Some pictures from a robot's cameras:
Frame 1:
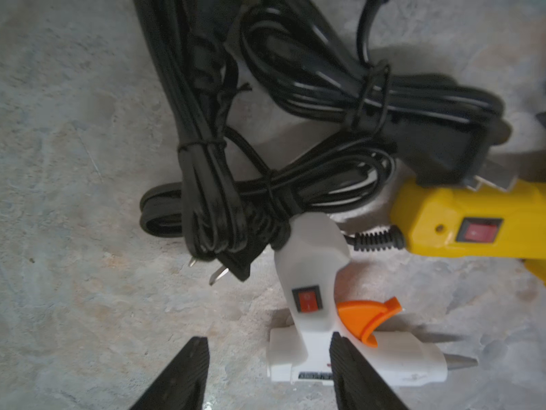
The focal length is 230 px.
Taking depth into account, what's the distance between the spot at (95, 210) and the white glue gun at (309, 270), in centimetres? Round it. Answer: 11 cm
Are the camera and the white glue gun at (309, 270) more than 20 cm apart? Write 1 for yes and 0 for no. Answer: 0
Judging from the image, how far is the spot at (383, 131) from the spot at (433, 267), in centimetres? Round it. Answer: 9 cm
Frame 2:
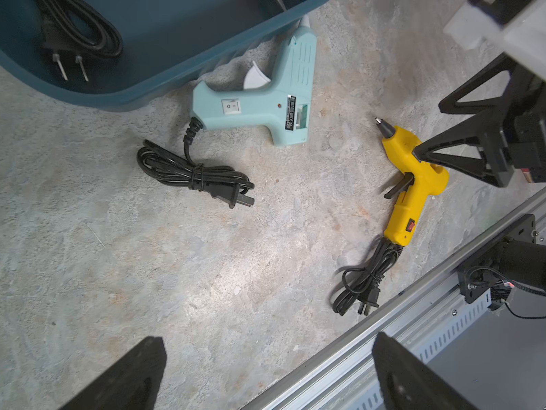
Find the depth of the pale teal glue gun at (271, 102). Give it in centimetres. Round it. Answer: 21 cm
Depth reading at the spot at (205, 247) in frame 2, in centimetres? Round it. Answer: 22 cm
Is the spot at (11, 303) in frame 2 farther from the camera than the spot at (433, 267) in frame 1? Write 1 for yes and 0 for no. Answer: 1
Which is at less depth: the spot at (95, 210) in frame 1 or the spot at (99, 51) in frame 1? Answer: the spot at (99, 51) in frame 1
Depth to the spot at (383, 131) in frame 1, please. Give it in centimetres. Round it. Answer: 8 cm
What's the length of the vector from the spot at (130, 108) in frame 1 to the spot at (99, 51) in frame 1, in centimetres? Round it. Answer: 2 cm
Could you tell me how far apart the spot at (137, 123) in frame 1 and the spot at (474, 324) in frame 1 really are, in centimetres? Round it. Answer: 21 cm
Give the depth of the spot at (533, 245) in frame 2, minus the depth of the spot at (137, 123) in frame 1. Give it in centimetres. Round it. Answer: 27 cm
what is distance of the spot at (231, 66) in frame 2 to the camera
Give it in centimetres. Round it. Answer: 21 cm
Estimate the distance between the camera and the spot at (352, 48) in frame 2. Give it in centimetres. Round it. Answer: 26 cm
